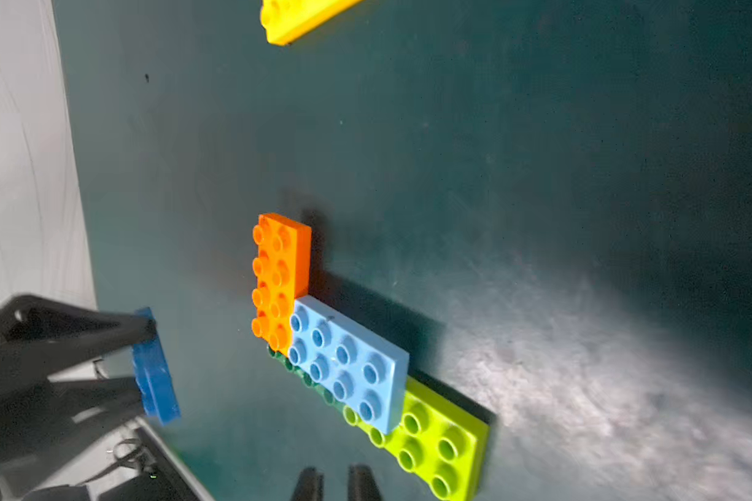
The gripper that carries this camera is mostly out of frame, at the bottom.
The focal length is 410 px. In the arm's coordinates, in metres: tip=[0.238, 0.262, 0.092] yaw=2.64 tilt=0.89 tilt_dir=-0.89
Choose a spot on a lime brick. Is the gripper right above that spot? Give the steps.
Lime brick: at (441, 451)
Spot straight below the gripper: (495, 385)
Offset right in the picture ≈ -0.012 m
Offset up in the picture ≈ -0.025 m
Picture right, in the arm's axes = (cos(yaw), sin(yaw)) = (cos(2.64), sin(2.64)) = (-0.877, 0.481)
Picture up, in the arm's axes = (-sin(yaw), cos(yaw)) = (-0.481, -0.877)
Move = offset right * picture right + offset up * picture up = -0.012 * (-0.877, 0.481) + (-0.025) * (-0.481, -0.877) = (0.023, 0.016) m
Target = tip + move = (0.238, 0.262) + (0.023, 0.016) = (0.261, 0.278) m
Distance to move = sqrt(0.023^2 + 0.016^2) = 0.028 m
Lined up (within 0.02 m)? 0.028 >= 0.02, so no
